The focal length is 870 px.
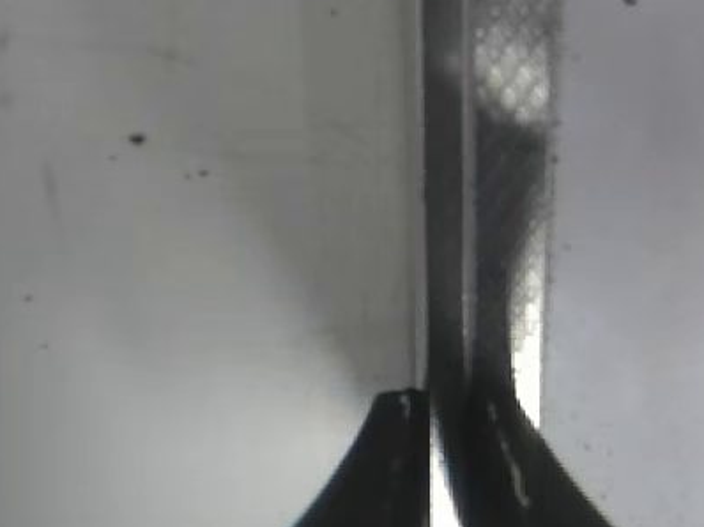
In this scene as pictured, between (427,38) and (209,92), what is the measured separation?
2.5 cm

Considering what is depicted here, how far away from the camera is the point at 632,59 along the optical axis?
94 mm

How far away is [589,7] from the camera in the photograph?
92 millimetres

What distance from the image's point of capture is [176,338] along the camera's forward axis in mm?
115

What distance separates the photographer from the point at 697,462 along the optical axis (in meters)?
0.119

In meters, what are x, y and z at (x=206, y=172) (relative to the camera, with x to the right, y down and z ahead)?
(-0.017, -0.011, 0.104)

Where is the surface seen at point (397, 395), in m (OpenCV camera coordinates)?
(0.006, 0.017, 0.115)

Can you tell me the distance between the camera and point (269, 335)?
11.4 cm

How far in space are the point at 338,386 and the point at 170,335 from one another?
23 mm

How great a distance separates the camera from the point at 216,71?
0.321 feet

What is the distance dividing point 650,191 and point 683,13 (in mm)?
21

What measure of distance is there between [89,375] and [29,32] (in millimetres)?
45

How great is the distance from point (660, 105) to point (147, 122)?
59 millimetres

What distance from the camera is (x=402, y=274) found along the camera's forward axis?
0.107 meters

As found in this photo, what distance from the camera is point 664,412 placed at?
115 mm

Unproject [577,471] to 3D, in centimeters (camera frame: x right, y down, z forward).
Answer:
(3.1, 2.9, 12.1)

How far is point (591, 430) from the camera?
117mm

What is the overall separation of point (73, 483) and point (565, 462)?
6.9cm
